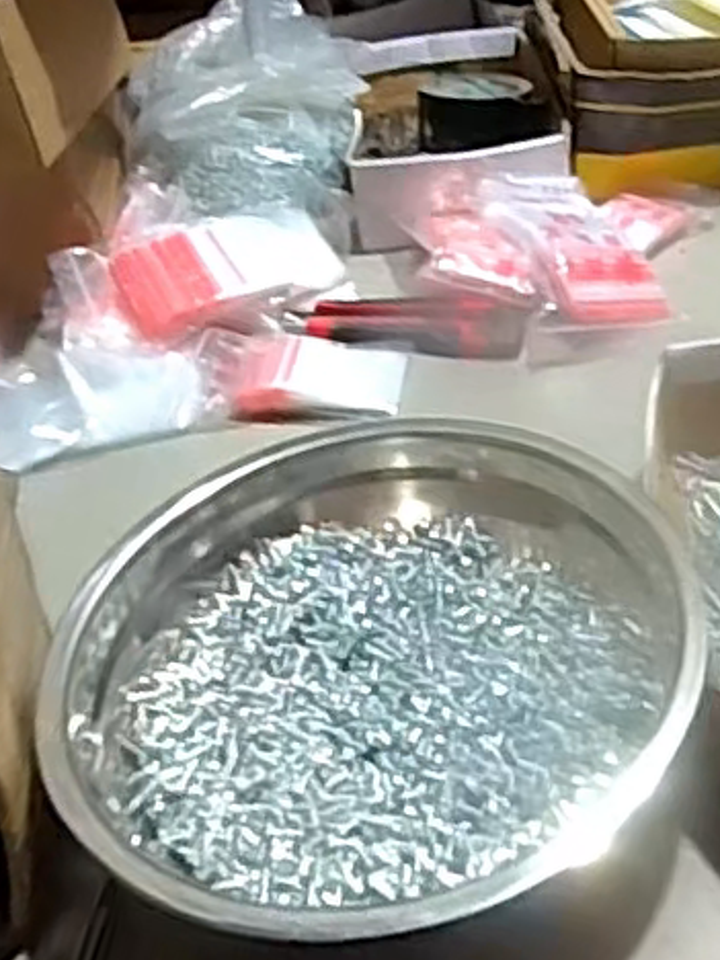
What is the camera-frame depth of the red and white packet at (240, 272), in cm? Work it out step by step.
Opposite edges: (115, 303), (322, 235)
Physical size across the view ≈ 14.4 cm
Size in pixels = √((322 - 115)² + (303 - 235)²) = 218 px
Focal length ≈ 1210 px
Depth = focal length · physical size / size in pixels = 1210 · 14.4 / 218 = 79.9 cm
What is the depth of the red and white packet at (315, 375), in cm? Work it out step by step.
Opposite edges: (201, 360), (406, 360)
Physical size across the view ≈ 12.5 cm
Size in pixels = 406 - 201 = 205 px
Depth = focal length · physical size / size in pixels = 1210 · 12.5 / 205 = 73.8 cm
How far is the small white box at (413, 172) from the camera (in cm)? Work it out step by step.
Opposite edges: (407, 40), (407, 251)
Physical size across the view ≈ 16.5 cm
Size in pixels = 251 - 40 = 211 px
Depth = focal length · physical size / size in pixels = 1210 · 16.5 / 211 = 94.6 cm
